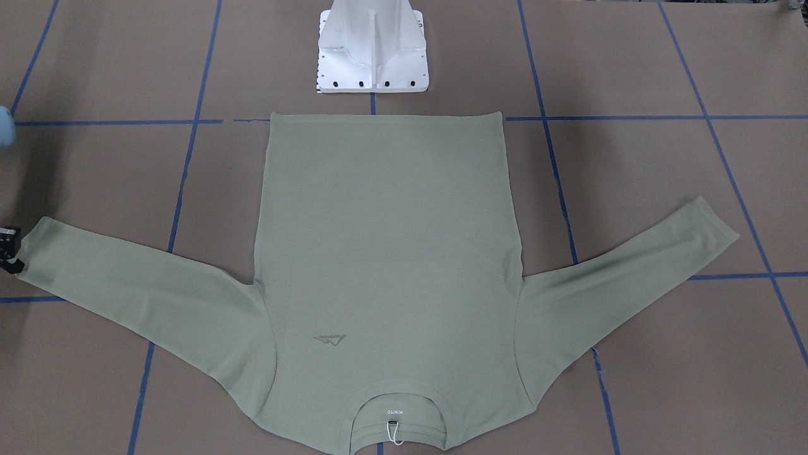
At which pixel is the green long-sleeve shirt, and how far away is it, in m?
(387, 311), 0.814 m
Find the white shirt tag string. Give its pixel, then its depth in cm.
(396, 426), 72.6 cm
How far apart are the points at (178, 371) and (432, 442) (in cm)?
45.1
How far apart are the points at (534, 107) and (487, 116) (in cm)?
12.6
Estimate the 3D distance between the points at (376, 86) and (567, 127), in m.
0.46
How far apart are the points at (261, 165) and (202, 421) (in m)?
0.50
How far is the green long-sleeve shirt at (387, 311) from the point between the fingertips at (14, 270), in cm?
69.0
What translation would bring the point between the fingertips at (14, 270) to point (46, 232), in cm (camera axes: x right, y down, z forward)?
2.5, -7.0, 4.0
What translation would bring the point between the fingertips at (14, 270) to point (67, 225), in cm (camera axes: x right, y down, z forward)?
5.9, -8.4, 4.9
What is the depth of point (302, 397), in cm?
74.7
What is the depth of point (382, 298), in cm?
82.3
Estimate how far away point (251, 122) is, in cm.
97.6
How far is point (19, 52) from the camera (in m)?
1.02
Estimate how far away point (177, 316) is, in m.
0.79
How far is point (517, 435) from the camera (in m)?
0.74
